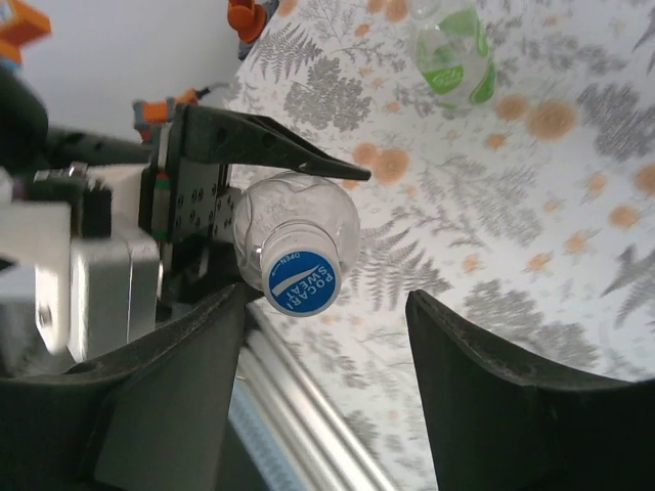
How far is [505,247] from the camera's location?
0.394 meters

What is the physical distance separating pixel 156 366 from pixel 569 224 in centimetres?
38.9

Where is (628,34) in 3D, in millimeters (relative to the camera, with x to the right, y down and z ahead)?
(280, -196, 374)

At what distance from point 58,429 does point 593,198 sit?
0.419 m

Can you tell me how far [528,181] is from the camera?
39.5 cm

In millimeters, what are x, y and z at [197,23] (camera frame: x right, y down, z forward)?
(-221, -369, 667)

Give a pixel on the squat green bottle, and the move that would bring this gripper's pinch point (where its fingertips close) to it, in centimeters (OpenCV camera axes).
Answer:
[453, 57], offset (11.2, -18.4, 20.5)

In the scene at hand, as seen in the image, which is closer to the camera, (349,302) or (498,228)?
(498,228)

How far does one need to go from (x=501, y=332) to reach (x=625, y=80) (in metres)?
0.260

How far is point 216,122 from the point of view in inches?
6.57

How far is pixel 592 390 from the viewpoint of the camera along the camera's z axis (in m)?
0.045

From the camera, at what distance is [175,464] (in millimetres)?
85

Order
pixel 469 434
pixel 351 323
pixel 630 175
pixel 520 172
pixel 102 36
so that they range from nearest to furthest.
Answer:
1. pixel 469 434
2. pixel 630 175
3. pixel 520 172
4. pixel 351 323
5. pixel 102 36

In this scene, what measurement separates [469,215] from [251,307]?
1.027 ft

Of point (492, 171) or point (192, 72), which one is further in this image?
point (192, 72)

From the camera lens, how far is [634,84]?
0.363 meters

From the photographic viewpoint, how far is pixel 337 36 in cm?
57.7

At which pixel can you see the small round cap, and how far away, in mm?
[301, 280], 143 mm

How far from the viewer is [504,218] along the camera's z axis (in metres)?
0.400
